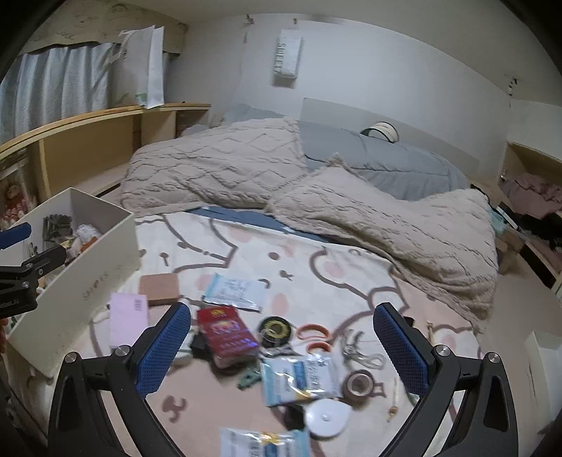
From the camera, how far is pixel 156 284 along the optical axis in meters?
0.327

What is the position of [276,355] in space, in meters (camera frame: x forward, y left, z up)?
(0.261, 0.008, -0.151)

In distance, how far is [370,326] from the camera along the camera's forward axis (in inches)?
12.69

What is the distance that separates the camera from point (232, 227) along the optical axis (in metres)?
0.510

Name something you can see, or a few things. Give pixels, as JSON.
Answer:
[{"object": "blue-white packet", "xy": [263, 441]}]

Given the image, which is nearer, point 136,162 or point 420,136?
point 136,162

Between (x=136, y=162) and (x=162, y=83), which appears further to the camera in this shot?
(x=162, y=83)

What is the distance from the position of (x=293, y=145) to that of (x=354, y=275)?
54.7 cm

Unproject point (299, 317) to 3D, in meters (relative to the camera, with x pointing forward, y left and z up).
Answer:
(0.330, -0.027, -0.120)

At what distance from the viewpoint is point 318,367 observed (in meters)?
0.244

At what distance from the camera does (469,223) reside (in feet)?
1.399

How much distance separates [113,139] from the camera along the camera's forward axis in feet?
2.403

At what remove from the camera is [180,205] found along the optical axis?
0.556 meters

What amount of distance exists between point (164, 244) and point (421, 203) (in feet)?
2.533

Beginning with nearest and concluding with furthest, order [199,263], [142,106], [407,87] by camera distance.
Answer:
[199,263] → [142,106] → [407,87]

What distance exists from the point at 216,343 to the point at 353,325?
8.48 inches

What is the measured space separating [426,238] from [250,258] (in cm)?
41.4

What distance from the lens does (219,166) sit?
0.630 meters
